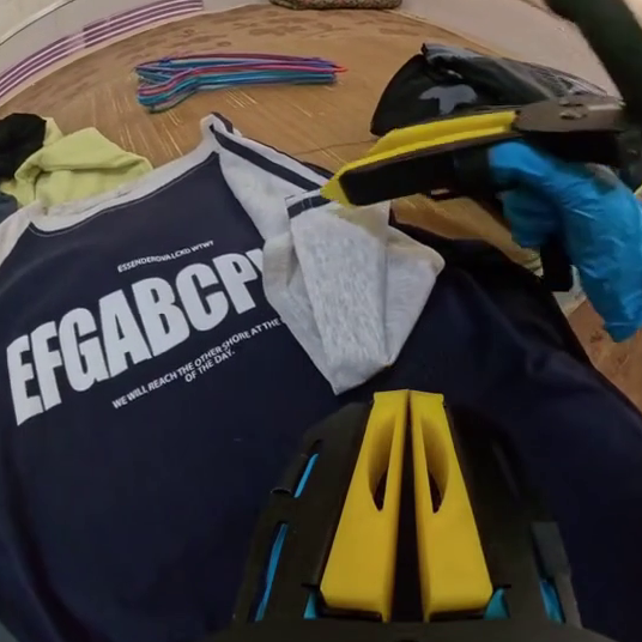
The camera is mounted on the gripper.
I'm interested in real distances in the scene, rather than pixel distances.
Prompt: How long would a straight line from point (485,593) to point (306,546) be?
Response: 4.0 cm

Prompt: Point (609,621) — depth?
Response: 9.2 cm

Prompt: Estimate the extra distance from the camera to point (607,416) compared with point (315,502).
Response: 10.3 cm

